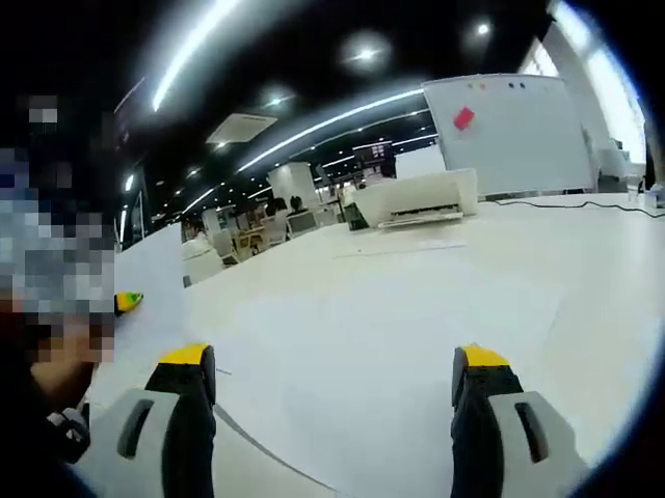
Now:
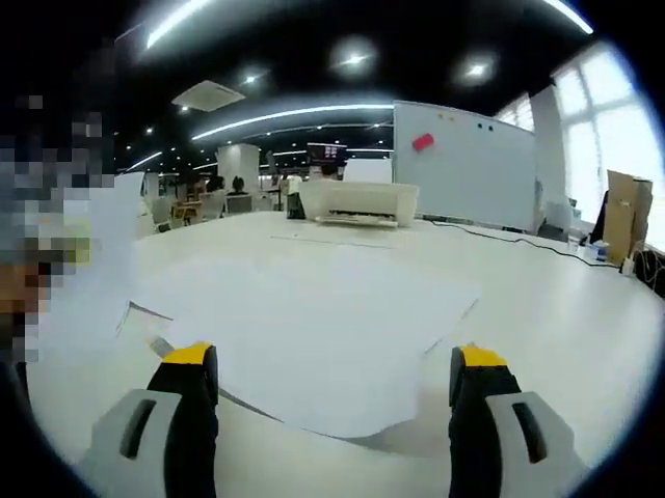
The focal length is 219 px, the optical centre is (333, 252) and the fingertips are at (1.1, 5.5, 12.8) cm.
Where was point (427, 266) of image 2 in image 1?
[502, 262]
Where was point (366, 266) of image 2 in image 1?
[437, 276]
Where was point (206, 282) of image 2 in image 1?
[267, 325]
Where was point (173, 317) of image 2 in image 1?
[231, 372]
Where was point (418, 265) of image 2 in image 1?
[492, 263]
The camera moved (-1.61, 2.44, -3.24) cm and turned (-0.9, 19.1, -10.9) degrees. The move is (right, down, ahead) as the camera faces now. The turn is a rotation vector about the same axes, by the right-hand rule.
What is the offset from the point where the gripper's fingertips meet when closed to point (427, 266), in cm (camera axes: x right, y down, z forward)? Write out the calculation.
Match in image 1: (502, 262)
Lens distortion: too large to triangulate
Estimated depth ~ 34.0 cm
Right of the camera ~ 15.7 cm
Down from the camera ~ 2.3 cm
Offset = (right, down, depth) - fingertips = (15.7, 2.3, 34.0) - (1.1, 5.5, 12.8) = (14.6, -3.2, 21.2) cm
Between the fingers? no
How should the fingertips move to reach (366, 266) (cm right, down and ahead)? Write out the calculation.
Match in image 1: (437, 276)
Lens distortion: too large to triangulate
Estimated depth ~ 33.4 cm
Right of the camera = (x - centre x) * depth / focal length = (366 - 333) * 33.4 / 219 = 5.0 cm
Down from the camera = (y - centre y) * depth / focal length = (266 - 252) * 33.4 / 219 = 2.1 cm
Offset = (right, down, depth) - fingertips = (5.0, 2.1, 33.4) - (1.1, 5.5, 12.8) = (3.9, -3.4, 20.6) cm
Between the fingers? no
